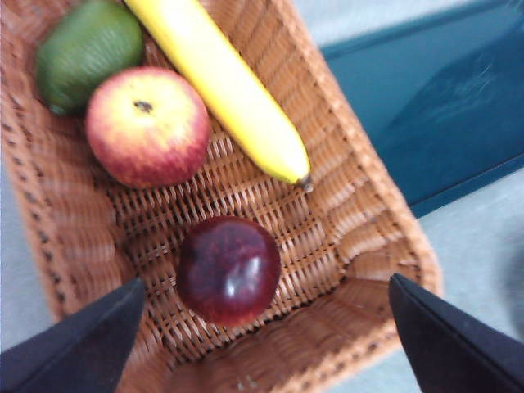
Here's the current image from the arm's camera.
(1) Please provide the camera-relative position of the dark maroon plum as an (x, y, z) triple in mm, using the convention x right, y up, z forward.
Solution: (-20, -38, 187)
(2) What are the components, in mm, of the vector that starts at the fingertips and ends at the red-and-yellow apple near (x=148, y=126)? Use camera axes x right, y up, z forward.
Solution: (-65, 68, 76)
(3) From the gripper's fingertips, what is the position of the yellow banana, in mm? Axes: x right, y up, z forward.
Solution: (-56, 138, 114)
